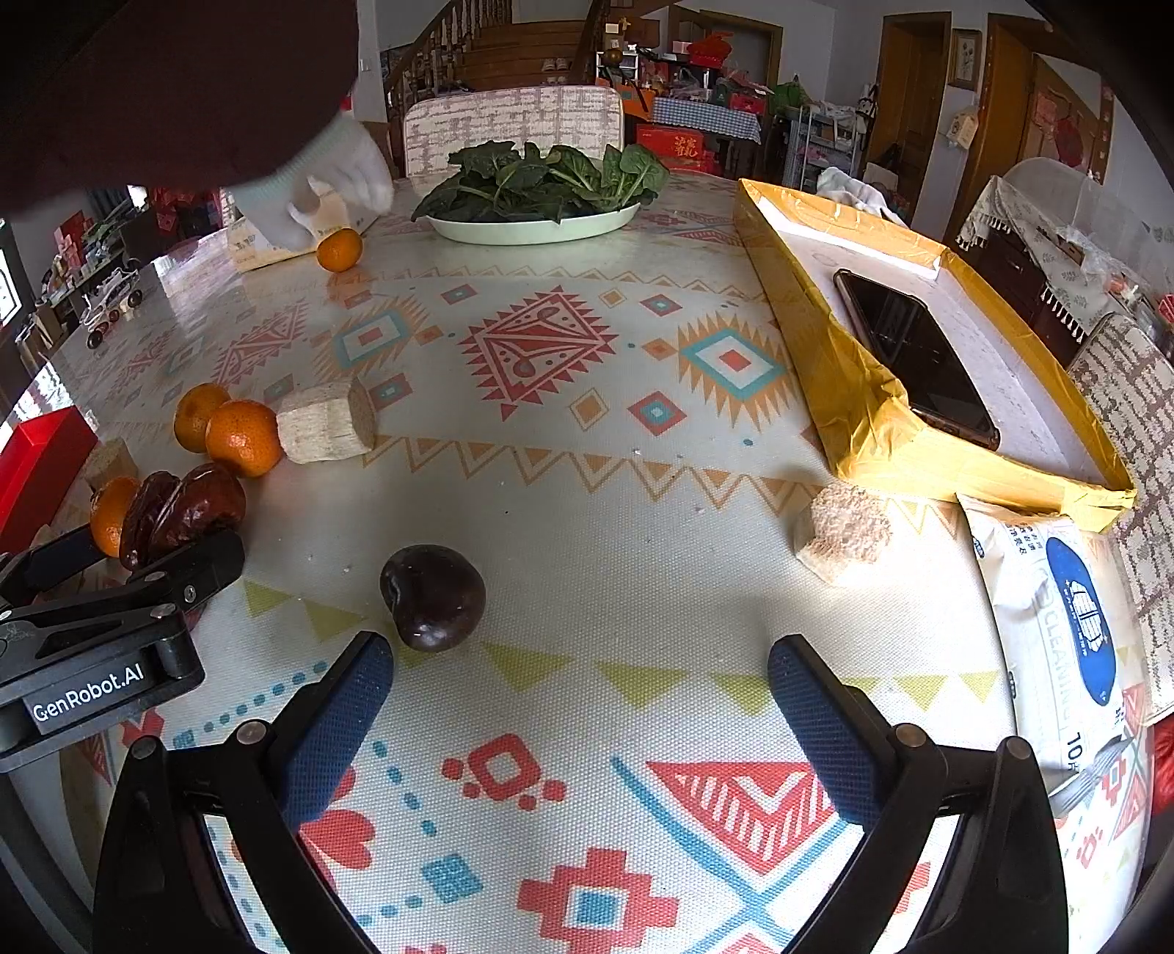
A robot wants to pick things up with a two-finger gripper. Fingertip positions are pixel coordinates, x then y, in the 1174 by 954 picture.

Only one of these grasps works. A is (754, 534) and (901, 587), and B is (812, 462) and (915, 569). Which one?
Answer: A

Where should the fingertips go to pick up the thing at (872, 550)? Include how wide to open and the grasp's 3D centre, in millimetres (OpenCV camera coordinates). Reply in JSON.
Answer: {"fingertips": [[776, 492], [891, 597]], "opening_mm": 53, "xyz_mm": [82, 12, 129]}

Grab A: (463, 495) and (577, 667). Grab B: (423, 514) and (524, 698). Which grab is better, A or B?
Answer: B

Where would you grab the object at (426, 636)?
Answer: [[370, 655], [513, 561]]

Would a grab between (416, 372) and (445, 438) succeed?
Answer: No

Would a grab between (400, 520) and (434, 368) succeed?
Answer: No

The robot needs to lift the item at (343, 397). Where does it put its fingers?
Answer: [[299, 519], [365, 374]]

